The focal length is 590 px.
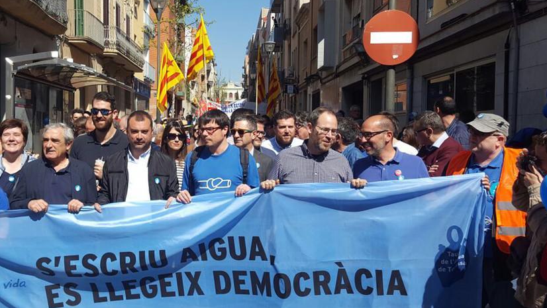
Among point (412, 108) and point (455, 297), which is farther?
point (412, 108)

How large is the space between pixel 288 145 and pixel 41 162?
3.29 m

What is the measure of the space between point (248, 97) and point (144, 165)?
73228 mm

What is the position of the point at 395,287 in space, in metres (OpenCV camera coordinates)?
(0.90, 1.00, 4.47)

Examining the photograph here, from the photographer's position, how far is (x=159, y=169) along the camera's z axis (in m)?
4.74

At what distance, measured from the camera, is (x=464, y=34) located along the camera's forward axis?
34.7ft

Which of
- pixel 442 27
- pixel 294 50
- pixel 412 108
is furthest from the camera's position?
pixel 294 50

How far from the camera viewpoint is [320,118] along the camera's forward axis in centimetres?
466

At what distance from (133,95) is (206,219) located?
1185 inches

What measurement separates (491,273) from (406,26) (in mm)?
4175

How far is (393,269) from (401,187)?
0.62 m

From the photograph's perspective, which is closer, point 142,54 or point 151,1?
point 151,1

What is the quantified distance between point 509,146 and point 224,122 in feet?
9.05

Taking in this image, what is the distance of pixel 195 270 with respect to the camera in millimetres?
4425

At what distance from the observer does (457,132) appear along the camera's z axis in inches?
271

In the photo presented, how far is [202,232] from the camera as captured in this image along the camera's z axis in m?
4.41

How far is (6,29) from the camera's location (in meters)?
15.4

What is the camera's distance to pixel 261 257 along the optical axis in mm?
4427

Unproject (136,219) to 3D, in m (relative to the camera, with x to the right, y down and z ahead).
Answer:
(-1.04, 0.50, 4.41)

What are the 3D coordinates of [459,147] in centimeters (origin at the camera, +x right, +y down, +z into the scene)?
(180, -7, 584)

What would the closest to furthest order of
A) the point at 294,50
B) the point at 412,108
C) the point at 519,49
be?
1. the point at 519,49
2. the point at 412,108
3. the point at 294,50

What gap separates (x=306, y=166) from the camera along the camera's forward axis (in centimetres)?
477
